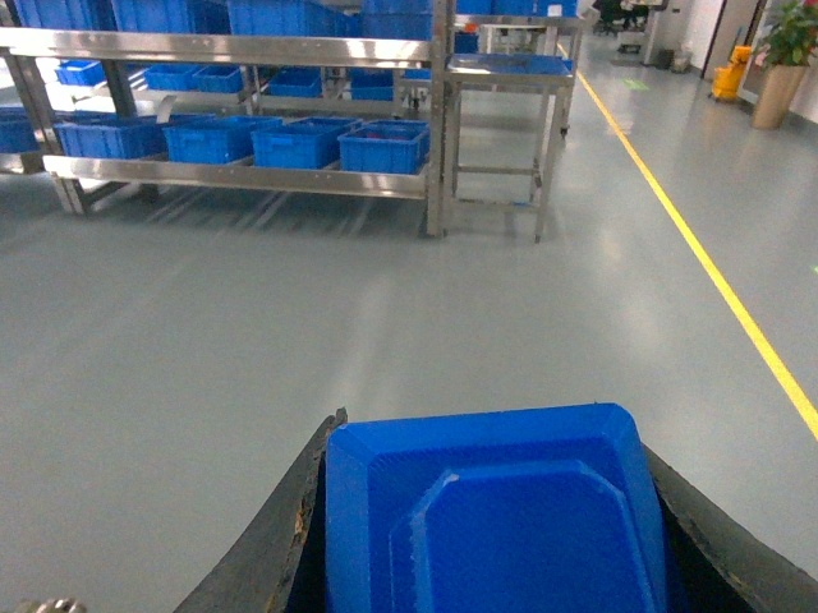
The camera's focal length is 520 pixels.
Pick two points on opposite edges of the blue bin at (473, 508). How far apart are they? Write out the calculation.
Physical size ~ 5.0 cm
Edge pixels: (326, 508), (660, 508)
Size in the image = 660 - 326 = 334 px
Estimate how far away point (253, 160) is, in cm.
253.6
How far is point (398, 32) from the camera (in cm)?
242.1
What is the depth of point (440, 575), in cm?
6.2
